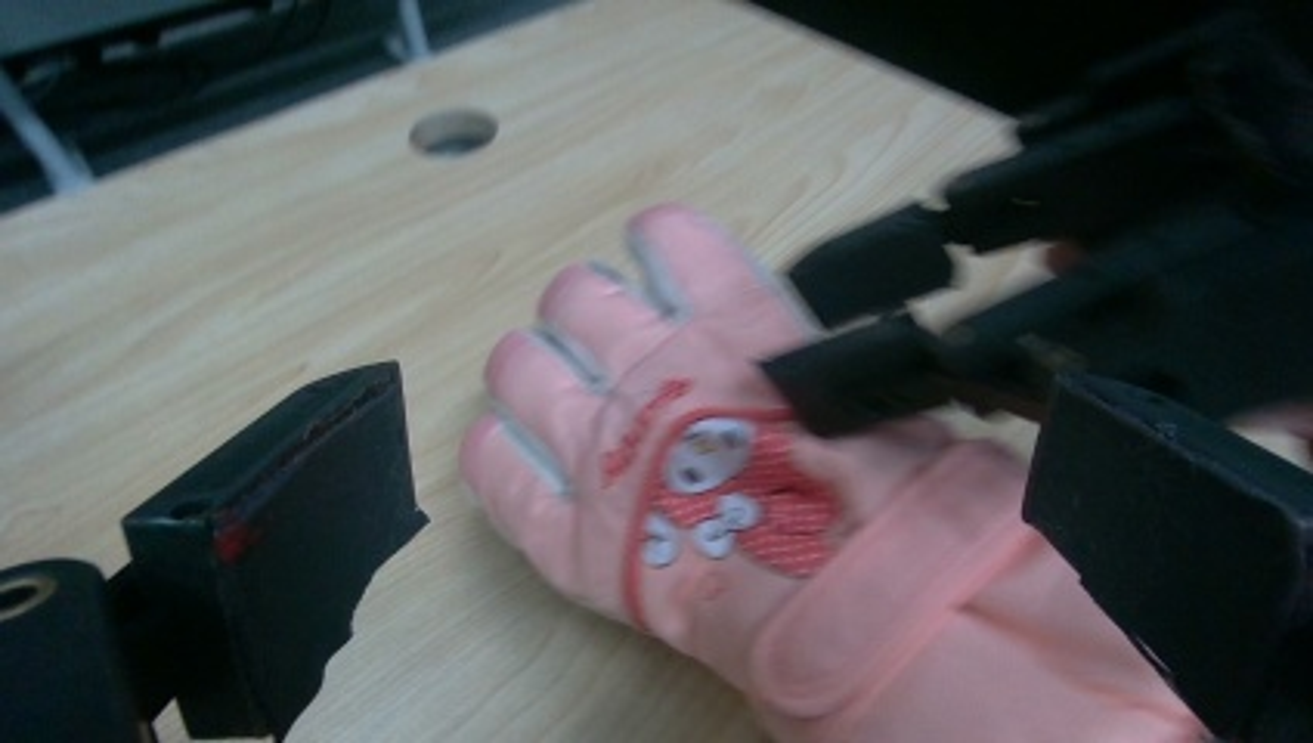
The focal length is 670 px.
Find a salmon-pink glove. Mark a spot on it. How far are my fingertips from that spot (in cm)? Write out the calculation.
Where the fingertips would meet: pixel (717, 410), depth ≈ 11.2 cm
Salmon-pink glove: pixel (837, 564), depth ≈ 13.9 cm
Forward = object depth − fingertip depth = 13.9 − 11.2 = 2.7 cm
Right of the fingertips ≈ 2.8 cm
Down from the fingertips ≈ 3.4 cm
Total distance = √(forward² + right² + down²) = √(2.7² + 2.8² + 3.4²) = 5.2 cm
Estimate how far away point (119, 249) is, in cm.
31.6
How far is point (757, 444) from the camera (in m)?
0.16
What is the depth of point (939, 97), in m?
0.41
